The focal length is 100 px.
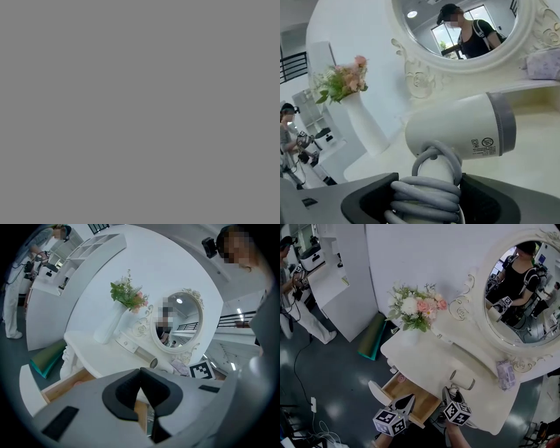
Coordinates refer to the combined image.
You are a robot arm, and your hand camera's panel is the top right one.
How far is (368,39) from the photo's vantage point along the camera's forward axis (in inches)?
20.60

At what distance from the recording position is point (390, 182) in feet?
0.259

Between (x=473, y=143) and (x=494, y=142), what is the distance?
0.074 ft

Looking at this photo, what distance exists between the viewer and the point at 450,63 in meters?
0.337

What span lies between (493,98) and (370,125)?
368 mm

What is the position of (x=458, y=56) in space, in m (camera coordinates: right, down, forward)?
(0.135, -0.203, 0.331)

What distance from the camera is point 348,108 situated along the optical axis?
0.326m

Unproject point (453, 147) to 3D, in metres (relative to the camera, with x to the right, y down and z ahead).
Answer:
(0.034, 0.036, 0.097)

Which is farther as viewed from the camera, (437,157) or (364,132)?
(364,132)

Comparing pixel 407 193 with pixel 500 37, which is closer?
pixel 407 193

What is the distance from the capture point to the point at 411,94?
0.498 m

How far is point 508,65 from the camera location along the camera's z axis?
235 millimetres

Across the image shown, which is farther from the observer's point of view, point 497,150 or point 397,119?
point 397,119

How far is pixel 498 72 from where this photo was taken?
263mm

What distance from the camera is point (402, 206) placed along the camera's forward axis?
6.2 cm

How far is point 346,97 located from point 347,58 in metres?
0.691

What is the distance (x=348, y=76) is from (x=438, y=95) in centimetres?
33.3
